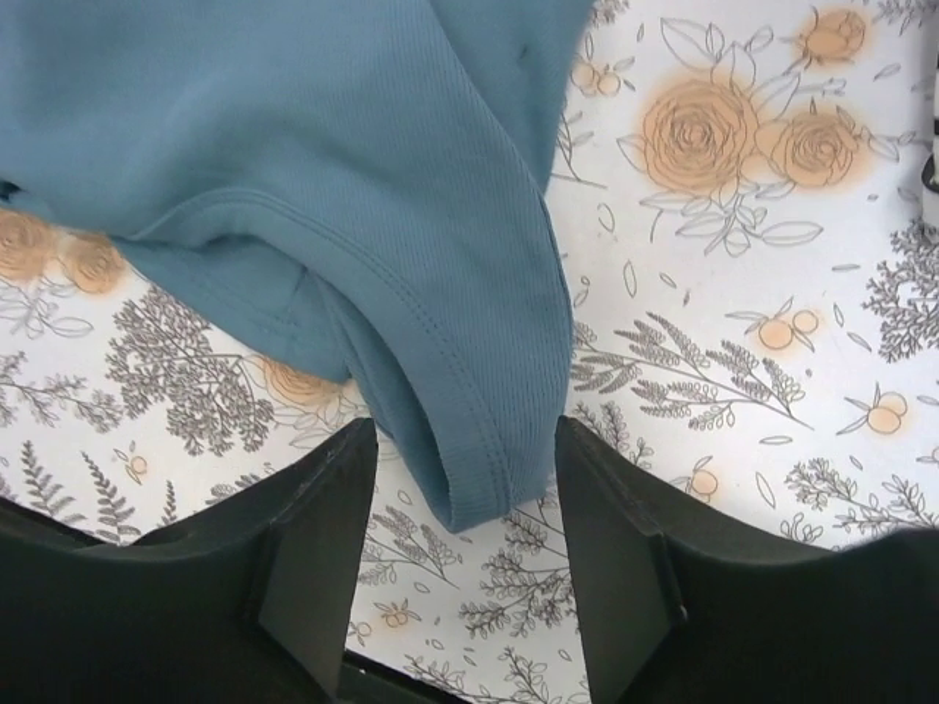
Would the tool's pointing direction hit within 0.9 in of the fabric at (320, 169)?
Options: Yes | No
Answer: No
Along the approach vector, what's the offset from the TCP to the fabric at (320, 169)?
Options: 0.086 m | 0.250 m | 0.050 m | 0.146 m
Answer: 0.086 m
